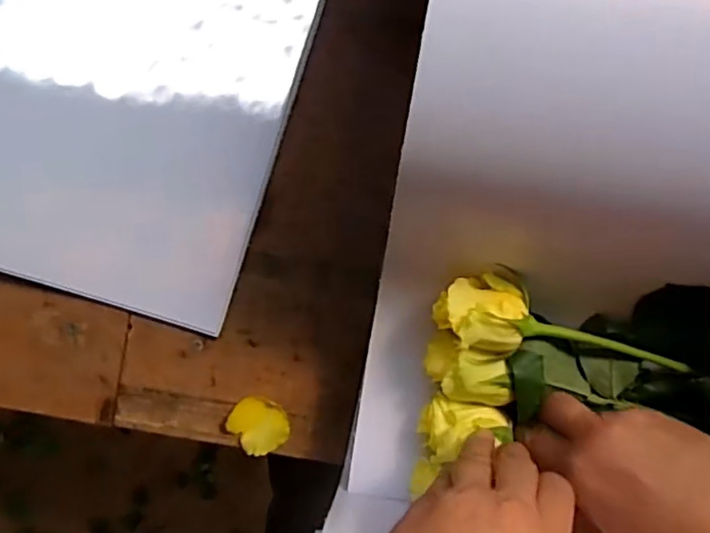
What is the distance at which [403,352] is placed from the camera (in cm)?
35.8

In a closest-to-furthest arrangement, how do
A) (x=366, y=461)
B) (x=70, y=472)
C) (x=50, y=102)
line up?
(x=366, y=461) < (x=50, y=102) < (x=70, y=472)

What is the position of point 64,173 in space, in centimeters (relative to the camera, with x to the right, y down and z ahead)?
(-18.9, -6.0, 41.2)

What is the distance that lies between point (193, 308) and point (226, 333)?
0.027m

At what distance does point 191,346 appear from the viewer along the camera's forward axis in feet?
1.388

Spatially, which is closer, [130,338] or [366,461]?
[366,461]

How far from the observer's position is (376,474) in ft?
1.187

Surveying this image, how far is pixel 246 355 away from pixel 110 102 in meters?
0.188

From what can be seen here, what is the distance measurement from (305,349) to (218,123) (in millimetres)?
160

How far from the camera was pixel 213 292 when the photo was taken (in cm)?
42.0

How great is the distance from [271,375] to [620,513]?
22.9 centimetres

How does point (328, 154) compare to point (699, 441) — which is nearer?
point (699, 441)

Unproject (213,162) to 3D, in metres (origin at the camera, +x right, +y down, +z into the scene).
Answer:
(-0.093, -0.068, 0.419)

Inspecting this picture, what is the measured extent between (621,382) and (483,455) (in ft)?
0.325

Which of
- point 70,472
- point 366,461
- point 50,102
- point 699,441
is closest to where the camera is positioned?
point 699,441

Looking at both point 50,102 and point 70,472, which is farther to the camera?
point 70,472

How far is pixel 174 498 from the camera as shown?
1.270 metres

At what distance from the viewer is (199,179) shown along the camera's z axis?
421mm

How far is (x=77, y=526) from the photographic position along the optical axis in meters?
1.325

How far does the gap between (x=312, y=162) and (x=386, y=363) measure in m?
0.146

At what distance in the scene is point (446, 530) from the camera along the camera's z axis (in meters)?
0.234

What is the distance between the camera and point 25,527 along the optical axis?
52.31 inches

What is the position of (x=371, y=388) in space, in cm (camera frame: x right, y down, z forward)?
(0.9, 7.0, 36.3)
